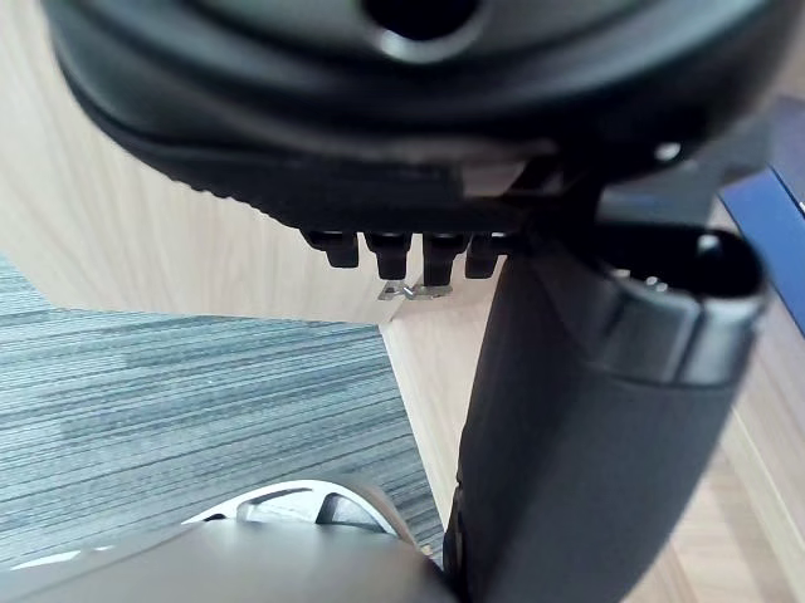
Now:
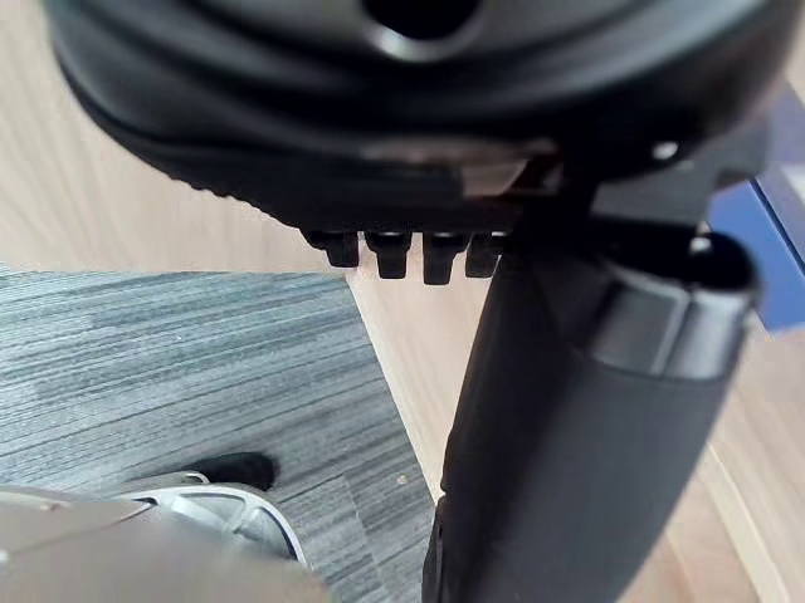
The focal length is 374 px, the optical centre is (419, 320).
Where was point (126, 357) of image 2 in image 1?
[156, 399]
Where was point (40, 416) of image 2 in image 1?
[63, 457]
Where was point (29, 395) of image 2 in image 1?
[54, 434]
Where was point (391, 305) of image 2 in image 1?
[423, 356]
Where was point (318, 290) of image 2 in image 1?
[351, 339]
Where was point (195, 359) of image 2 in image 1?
[224, 405]
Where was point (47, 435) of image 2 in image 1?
[67, 478]
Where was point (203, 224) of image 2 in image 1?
[251, 274]
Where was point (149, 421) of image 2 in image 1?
[171, 469]
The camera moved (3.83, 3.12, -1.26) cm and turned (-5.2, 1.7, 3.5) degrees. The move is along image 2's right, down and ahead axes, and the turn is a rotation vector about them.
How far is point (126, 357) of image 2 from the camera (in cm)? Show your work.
Same point in image 1: (156, 399)
Lens distortion: small
Without the rotation = (156, 399) rotated by (5.2, -1.7, -3.5) degrees = (148, 382)
Disparity in y = 382 - 357 = 25 px
Pixels from centre = 382 - 320 = 62 px
Depth = (focal length * move down - pixels from centre * move ahead) / disparity = (374 * 3.12 - 62 * (-1.26)) / 25 = (1166.88 - (-78.12)) / 25 = 1245 / 25 = 49.8 cm
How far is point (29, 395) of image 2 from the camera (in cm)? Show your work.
Same point in image 1: (54, 434)
Lens distortion: small
Without the rotation = (54, 434) rotated by (5.2, -1.7, -3.5) degrees = (48, 423)
Disparity in y = 423 - 395 = 28 px
Pixels from centre = 423 - 320 = 103 px
Depth = (focal length * move down - pixels from centre * move ahead) / disparity = (374 * 3.12 - 103 * (-1.26)) / 28 = (1166.88 - (-129.78)) / 28 = 1296.66 / 28 = 46.3 cm
